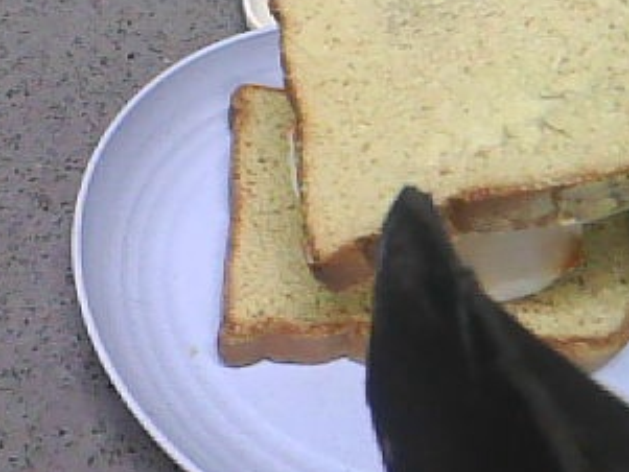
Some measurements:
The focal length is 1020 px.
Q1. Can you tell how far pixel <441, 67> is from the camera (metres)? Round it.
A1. 0.31 m

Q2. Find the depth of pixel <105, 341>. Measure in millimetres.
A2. 317 mm

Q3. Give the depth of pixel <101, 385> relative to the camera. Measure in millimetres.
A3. 343 mm

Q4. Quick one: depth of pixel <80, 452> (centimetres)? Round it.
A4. 33 cm

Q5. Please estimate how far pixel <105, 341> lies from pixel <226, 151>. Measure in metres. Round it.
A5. 0.11 m

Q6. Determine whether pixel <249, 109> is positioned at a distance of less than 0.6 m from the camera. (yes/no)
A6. Yes

